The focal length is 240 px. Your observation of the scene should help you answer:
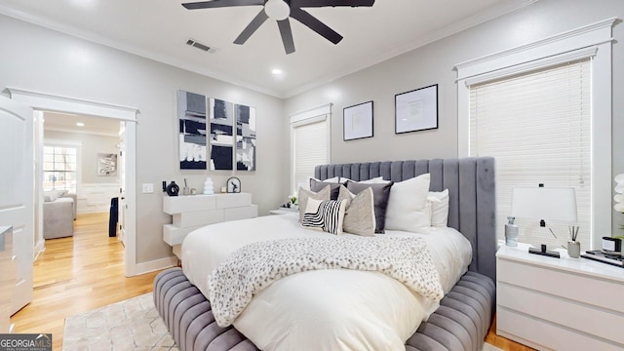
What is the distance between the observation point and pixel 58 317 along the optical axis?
2.13 m

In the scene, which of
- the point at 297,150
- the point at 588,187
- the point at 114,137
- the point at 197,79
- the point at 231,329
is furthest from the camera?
the point at 114,137

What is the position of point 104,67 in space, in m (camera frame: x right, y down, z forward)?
(-2.51, -1.31, 2.97)

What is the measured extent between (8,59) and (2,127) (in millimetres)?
883

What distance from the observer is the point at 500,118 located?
241cm

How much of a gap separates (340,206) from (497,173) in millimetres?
1605

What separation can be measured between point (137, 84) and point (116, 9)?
960mm

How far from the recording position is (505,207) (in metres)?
2.36

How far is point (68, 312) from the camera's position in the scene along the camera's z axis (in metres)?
2.21

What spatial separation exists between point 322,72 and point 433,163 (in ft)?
7.36

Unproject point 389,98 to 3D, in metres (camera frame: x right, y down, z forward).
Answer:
(1.02, -1.00, 3.22)

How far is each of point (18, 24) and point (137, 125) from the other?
4.36ft

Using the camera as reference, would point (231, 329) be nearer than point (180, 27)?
Yes

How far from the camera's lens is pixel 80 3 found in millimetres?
2350

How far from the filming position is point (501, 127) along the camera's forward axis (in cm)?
240

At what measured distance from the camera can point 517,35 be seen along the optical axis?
2.28 meters

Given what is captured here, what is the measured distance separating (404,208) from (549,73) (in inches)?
68.3

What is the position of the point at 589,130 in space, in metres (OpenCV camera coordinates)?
(2.21, -0.36, 1.96)

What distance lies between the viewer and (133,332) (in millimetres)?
1906

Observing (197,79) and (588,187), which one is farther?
(197,79)

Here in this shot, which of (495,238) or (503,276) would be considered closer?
(503,276)

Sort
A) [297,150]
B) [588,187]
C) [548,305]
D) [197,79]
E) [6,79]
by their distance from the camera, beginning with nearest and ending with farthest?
[548,305] < [588,187] < [6,79] < [197,79] < [297,150]

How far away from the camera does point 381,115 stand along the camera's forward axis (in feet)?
10.8
